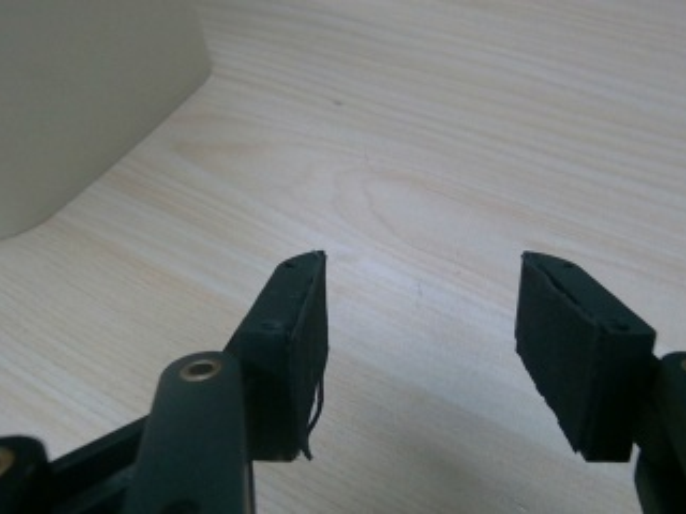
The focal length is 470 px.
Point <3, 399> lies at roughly 15 cm from the camera.
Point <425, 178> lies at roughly 19 cm from the camera.
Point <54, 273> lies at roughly 18 cm from the camera.
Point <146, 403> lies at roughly 15 cm from the camera.
